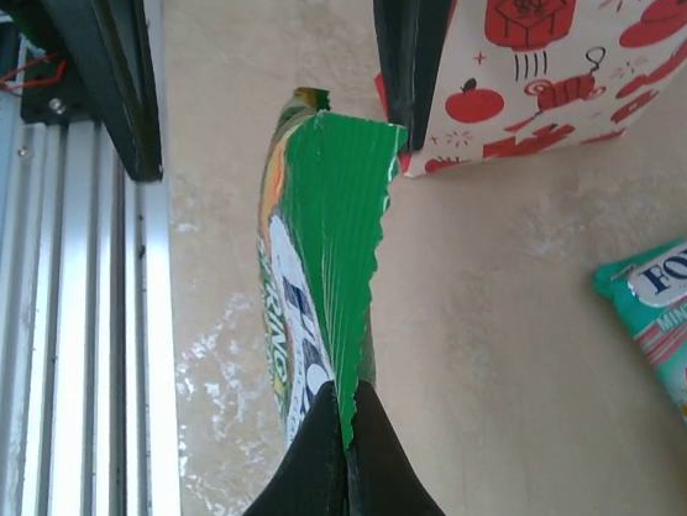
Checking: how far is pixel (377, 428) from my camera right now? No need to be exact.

It's roughly 7 centimetres from the lens.

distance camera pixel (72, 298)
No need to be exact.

Somewhere near 38 centimetres.

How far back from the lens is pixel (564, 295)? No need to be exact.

Its depth is about 39 centimetres.

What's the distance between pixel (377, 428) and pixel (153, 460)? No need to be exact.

Approximately 33 centimetres.

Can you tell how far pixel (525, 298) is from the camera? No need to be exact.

39 centimetres.

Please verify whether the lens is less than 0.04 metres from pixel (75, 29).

no

